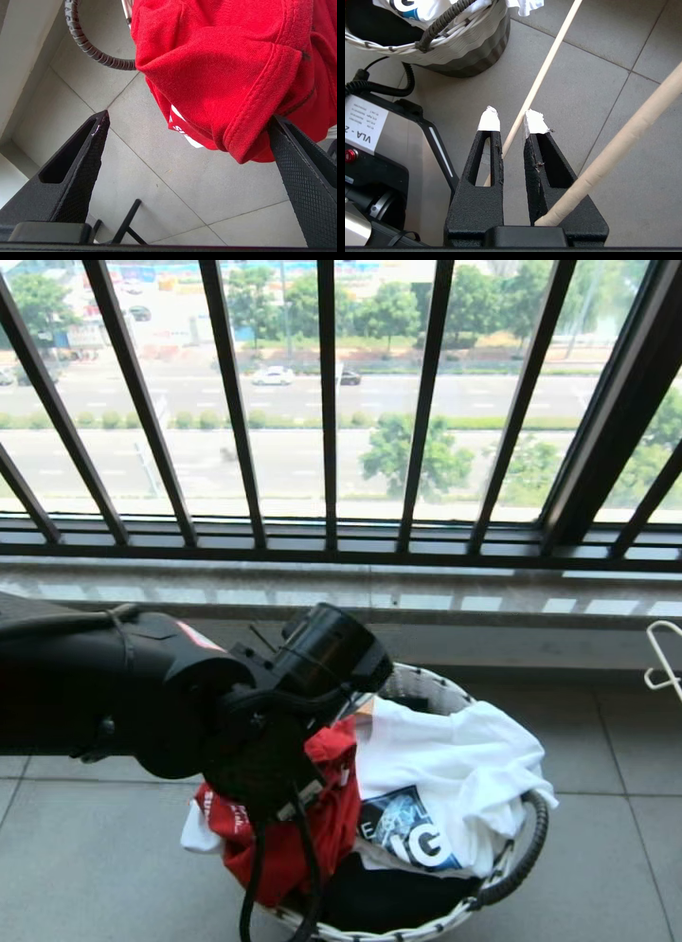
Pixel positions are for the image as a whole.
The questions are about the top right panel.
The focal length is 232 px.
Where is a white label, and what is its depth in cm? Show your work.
Pixel: (360, 124)
Edges: (350, 144), (369, 101)
Span in the image = √((369 - 350)² + (144 - 101)²) = 47 px
Physical span ≈ 9.6 cm
Distance from the camera = focal length × physical span / span in the image = 232 × 9.6 / 47 = 47.4 cm
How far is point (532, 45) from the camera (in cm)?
66.1
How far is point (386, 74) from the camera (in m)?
0.715
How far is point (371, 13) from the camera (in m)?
0.366
